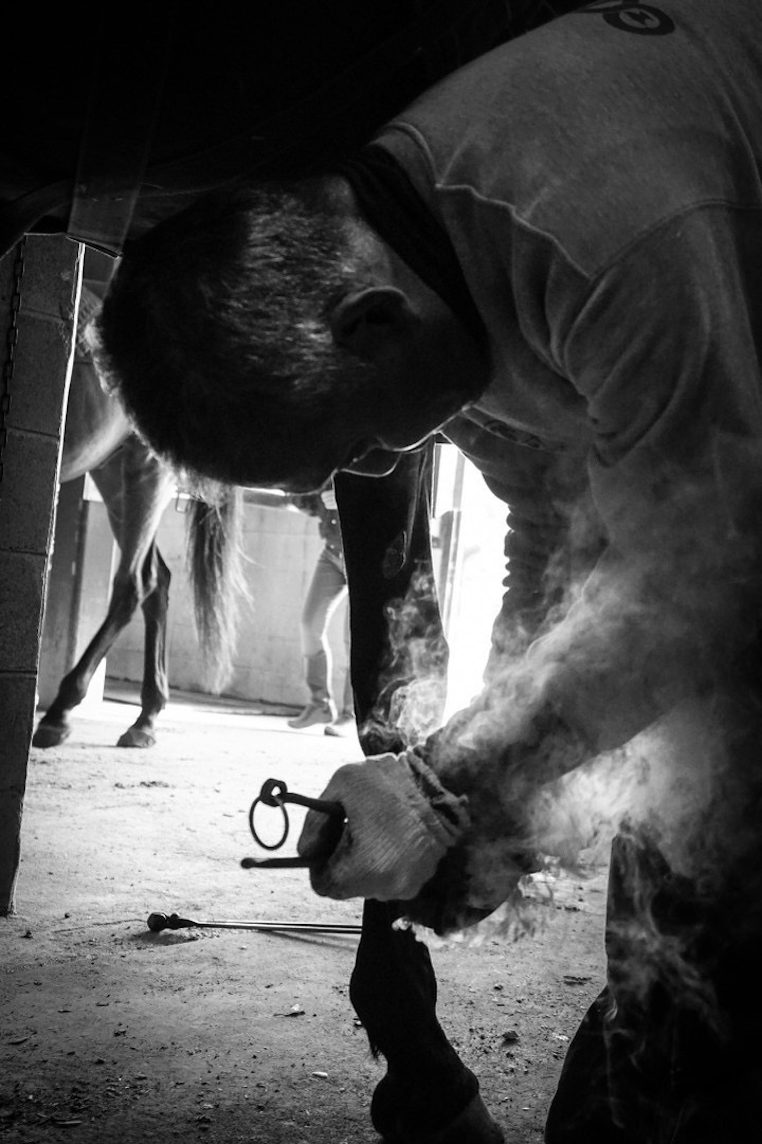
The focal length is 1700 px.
What depth would a depth sensor at the camera report for the long thin metal rod at column 258, row 925 in m? Leave out the unit.
=> 3.38
